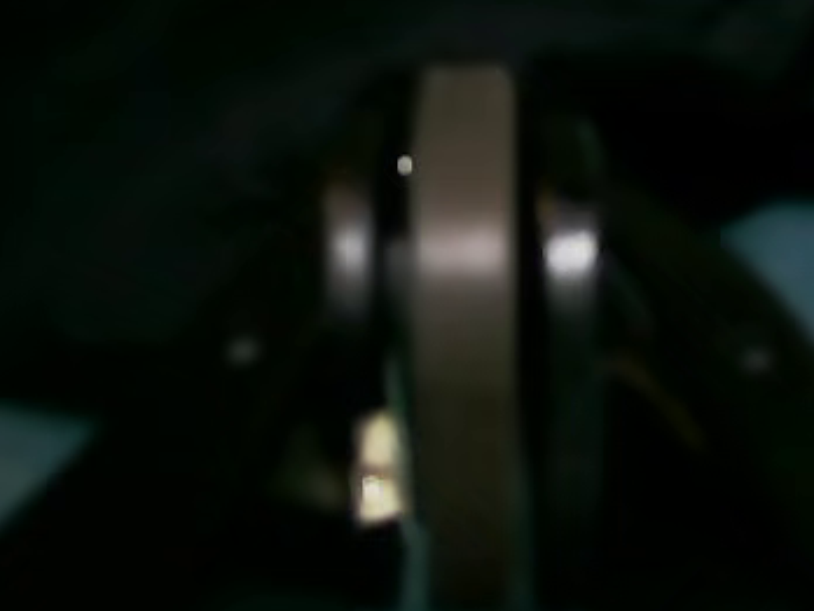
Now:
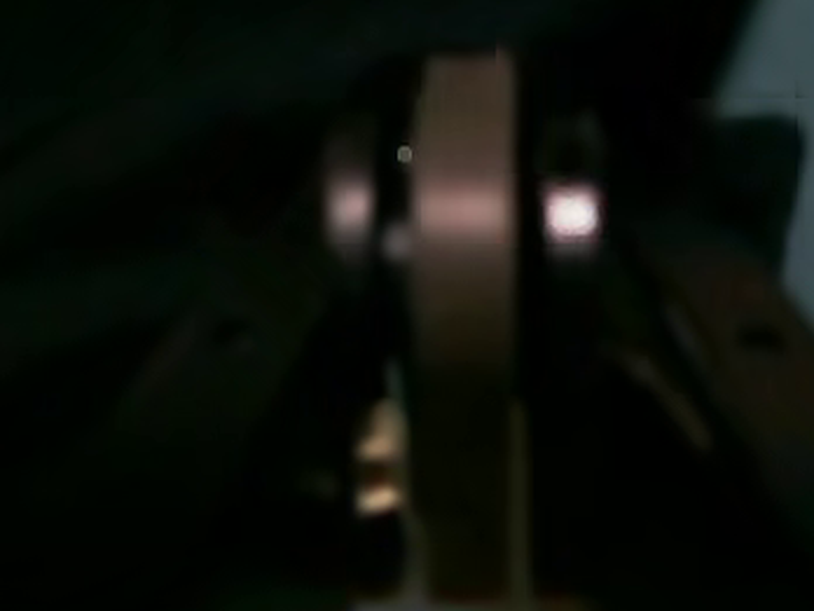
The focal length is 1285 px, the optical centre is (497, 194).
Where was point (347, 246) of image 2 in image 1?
on the gripper
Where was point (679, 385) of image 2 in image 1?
on the gripper
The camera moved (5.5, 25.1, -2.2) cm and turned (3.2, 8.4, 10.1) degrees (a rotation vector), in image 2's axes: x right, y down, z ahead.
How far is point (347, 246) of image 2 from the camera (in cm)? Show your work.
In image 1: it moves with the camera, so can't triangulate
Depth by eye ≈ 9.3 cm
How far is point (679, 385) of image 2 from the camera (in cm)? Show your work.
In image 1: it moves with the camera, so can't triangulate
Depth by eye ≈ 8.2 cm
